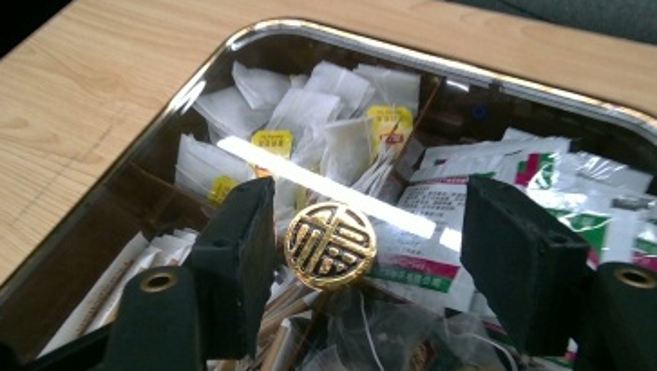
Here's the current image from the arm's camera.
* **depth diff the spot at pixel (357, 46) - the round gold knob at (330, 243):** 0.091 metres
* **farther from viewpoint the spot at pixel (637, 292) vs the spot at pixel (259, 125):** The spot at pixel (259, 125)
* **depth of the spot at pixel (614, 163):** 0.191 metres
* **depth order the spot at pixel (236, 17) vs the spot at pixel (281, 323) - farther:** The spot at pixel (236, 17)
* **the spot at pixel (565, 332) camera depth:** 0.073 metres
